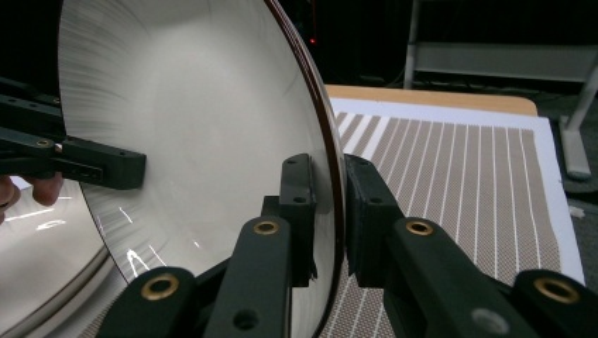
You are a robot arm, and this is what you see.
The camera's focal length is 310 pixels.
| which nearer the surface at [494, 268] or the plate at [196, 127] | the plate at [196, 127] |
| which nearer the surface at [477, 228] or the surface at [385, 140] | the surface at [477, 228] |
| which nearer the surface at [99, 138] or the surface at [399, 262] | the surface at [399, 262] |
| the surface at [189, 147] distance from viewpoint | 166 mm |
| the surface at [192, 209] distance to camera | 173 mm |
